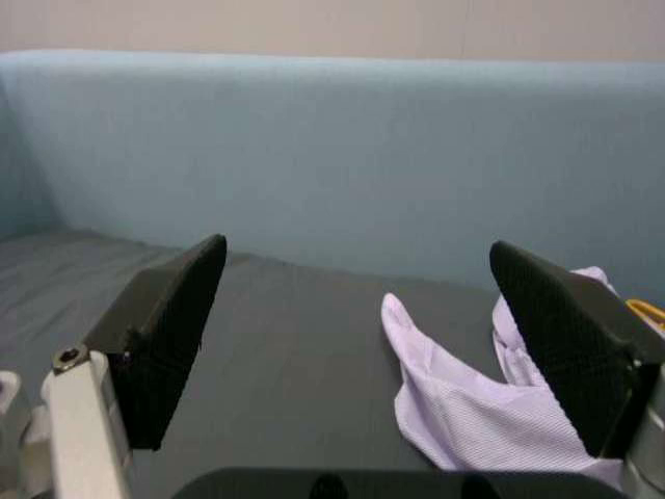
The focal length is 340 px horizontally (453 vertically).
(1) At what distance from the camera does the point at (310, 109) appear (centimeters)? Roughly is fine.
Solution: Along the camera's viewing axis, the point at (310, 109) is 75 cm out.
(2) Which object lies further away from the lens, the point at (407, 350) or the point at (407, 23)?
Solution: Of the point at (407, 350) and the point at (407, 23), the camera is farther from the point at (407, 23).
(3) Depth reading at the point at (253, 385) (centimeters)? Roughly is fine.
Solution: In this image, the depth of the point at (253, 385) is roughly 48 cm.
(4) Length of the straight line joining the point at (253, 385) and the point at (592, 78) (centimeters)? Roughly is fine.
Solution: The distance of the point at (253, 385) from the point at (592, 78) is about 74 cm.
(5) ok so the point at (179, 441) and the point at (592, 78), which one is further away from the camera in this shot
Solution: Ranking the point at (179, 441) and the point at (592, 78) by depth, the farther comes out as the point at (592, 78).
